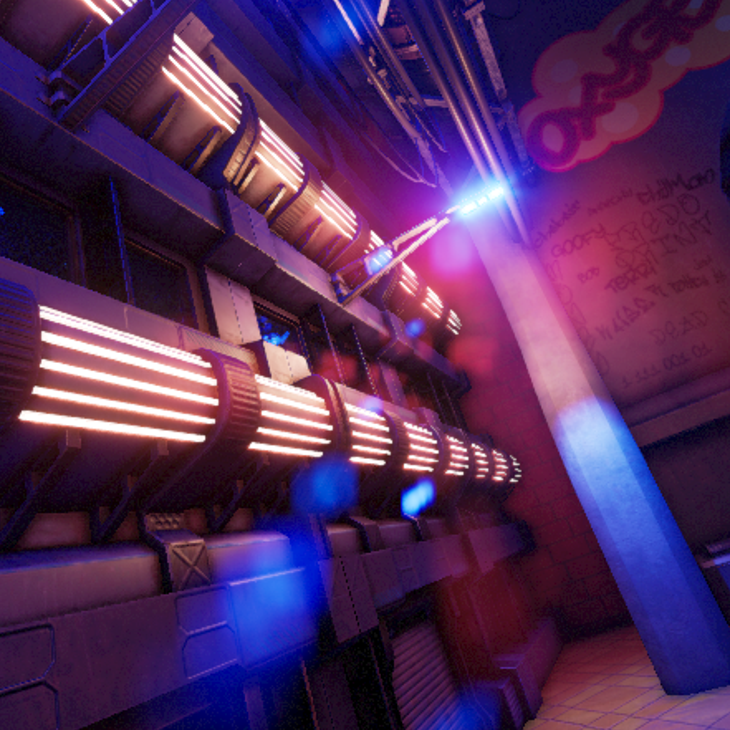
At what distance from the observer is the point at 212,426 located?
4.16m

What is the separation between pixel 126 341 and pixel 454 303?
13.7 m

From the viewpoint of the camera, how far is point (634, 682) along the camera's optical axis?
824 cm

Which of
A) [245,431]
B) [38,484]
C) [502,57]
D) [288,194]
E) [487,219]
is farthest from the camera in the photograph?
[502,57]

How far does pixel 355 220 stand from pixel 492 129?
299 cm

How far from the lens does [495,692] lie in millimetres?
8074

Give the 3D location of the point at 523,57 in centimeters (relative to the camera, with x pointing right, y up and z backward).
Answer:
(460, 886, -1493)

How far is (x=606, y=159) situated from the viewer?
13154mm

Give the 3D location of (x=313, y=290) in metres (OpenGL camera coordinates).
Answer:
(-0.79, 1.18, -8.42)

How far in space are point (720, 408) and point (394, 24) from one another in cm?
952

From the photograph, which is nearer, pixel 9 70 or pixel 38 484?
pixel 38 484

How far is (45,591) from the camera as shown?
3320mm

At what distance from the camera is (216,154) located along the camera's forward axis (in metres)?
7.46

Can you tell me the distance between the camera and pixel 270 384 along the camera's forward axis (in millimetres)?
4937

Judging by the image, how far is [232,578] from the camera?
15.3 feet

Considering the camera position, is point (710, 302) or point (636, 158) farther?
point (636, 158)

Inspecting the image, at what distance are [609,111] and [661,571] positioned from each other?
37.6 feet

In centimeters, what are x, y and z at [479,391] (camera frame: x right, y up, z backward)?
(341, -78, -1547)

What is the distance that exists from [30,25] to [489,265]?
937cm

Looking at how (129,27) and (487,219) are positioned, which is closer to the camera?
(129,27)

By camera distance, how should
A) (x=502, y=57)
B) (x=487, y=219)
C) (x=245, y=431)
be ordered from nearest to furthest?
(x=245, y=431) → (x=487, y=219) → (x=502, y=57)

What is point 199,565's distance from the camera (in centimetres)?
429

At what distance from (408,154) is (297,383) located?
1401cm
